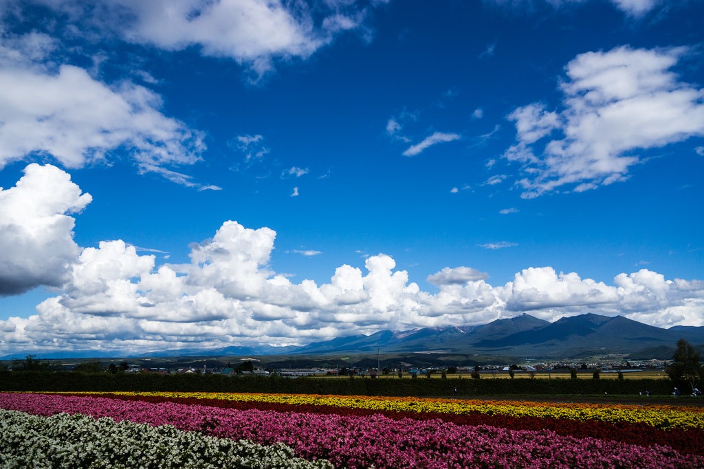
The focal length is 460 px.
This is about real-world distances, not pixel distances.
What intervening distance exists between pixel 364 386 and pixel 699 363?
40.5m

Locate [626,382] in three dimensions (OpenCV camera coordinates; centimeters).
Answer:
(3148, 1702, 5272)

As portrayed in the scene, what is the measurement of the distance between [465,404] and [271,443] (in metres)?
15.5

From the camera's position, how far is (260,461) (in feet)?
35.4

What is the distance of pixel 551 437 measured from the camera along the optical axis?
12.1m

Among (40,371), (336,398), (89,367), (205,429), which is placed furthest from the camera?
(89,367)

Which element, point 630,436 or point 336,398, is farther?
point 336,398

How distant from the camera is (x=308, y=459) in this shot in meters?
11.9

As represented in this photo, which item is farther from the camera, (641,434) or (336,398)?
(336,398)

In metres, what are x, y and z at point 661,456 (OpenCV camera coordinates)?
(6.85, 4.93, 10.18)

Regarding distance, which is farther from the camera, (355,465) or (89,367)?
(89,367)

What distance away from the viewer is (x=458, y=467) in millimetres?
10117

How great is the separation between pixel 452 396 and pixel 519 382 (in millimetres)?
8218

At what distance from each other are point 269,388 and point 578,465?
41485 millimetres

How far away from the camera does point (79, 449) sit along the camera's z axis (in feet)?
38.5

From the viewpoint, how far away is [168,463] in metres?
11.0

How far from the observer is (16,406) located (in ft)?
73.2

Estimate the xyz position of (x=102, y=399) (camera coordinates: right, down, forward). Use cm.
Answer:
(-1318, 874, 2427)

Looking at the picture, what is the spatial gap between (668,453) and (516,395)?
42056 millimetres

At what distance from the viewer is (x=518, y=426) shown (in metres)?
14.2

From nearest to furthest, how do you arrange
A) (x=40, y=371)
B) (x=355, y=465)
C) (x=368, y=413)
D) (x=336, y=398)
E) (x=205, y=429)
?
(x=355, y=465) < (x=205, y=429) < (x=368, y=413) < (x=336, y=398) < (x=40, y=371)

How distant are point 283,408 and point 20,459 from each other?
941 centimetres

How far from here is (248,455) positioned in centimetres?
1144
